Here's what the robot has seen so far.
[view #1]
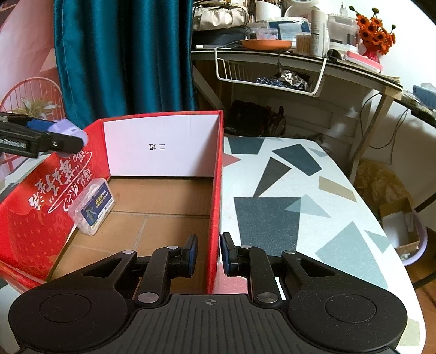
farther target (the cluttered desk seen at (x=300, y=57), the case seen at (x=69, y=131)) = cluttered desk
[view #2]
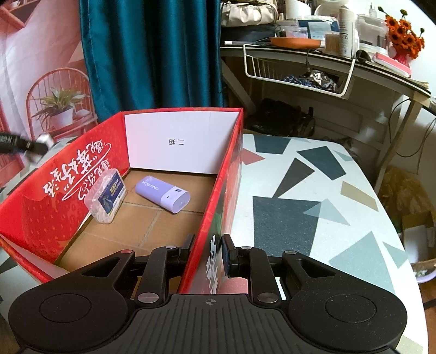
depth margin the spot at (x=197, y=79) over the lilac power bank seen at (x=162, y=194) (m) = 0.310
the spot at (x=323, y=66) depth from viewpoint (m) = 0.425
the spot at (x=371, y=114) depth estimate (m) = 0.724
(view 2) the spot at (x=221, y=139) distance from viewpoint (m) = 0.330
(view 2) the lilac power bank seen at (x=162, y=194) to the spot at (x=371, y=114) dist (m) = 1.054
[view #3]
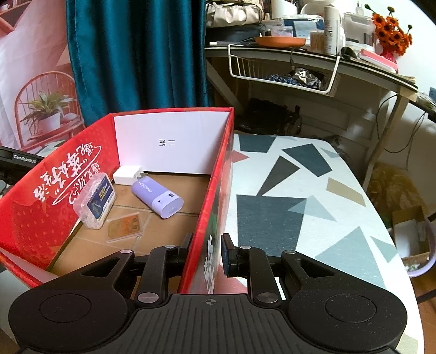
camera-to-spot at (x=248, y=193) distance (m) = 0.334
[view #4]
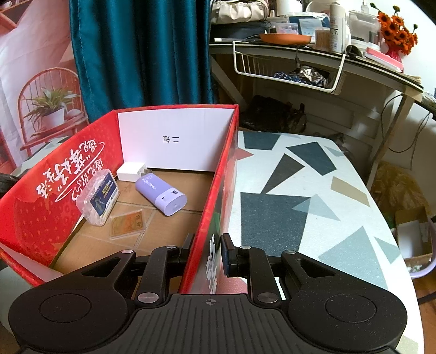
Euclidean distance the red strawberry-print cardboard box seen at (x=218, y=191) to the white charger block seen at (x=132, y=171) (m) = 0.253
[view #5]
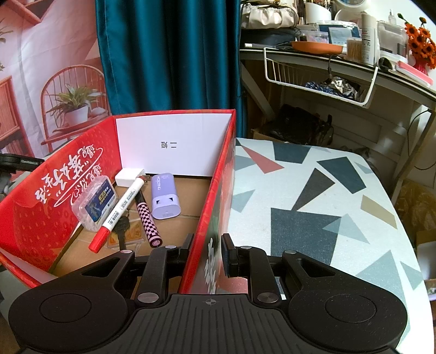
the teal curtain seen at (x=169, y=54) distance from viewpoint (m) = 0.482
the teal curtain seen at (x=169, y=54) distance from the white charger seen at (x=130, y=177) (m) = 0.392
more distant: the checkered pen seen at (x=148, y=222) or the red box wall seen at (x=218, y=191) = checkered pen
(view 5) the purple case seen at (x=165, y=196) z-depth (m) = 0.298
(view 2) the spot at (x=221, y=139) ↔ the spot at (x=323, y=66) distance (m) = 0.411
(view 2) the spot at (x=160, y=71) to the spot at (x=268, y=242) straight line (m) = 0.540
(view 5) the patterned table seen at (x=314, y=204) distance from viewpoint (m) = 0.306
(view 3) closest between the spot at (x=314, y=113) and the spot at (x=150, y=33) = spot at (x=150, y=33)
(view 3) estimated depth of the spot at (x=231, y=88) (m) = 0.890
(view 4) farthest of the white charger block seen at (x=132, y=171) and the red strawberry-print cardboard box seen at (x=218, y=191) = white charger block
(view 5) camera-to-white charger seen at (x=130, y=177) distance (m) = 0.341
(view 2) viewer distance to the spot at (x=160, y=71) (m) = 0.517
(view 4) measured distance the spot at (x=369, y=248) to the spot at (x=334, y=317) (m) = 0.274
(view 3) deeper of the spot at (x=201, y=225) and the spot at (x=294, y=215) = spot at (x=294, y=215)
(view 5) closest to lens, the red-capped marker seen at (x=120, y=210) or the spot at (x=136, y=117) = red-capped marker seen at (x=120, y=210)
